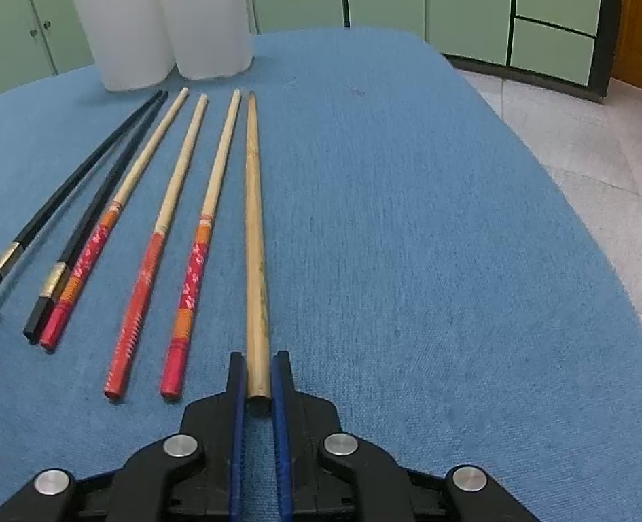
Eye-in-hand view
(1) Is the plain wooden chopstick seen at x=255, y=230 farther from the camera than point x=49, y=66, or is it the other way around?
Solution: point x=49, y=66
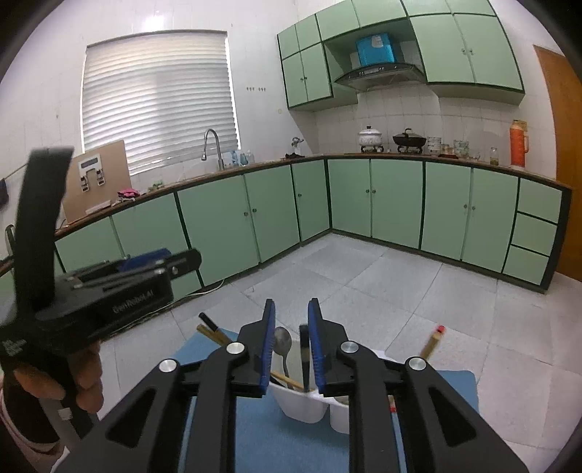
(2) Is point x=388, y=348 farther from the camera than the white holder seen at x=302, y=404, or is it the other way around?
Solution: point x=388, y=348
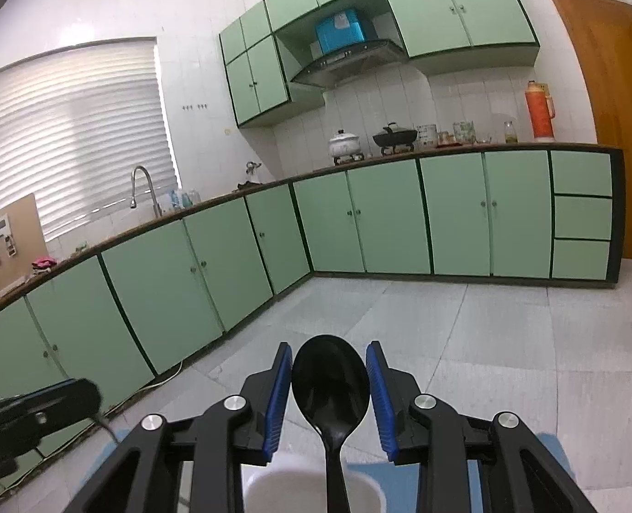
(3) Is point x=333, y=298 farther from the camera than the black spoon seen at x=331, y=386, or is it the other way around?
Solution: point x=333, y=298
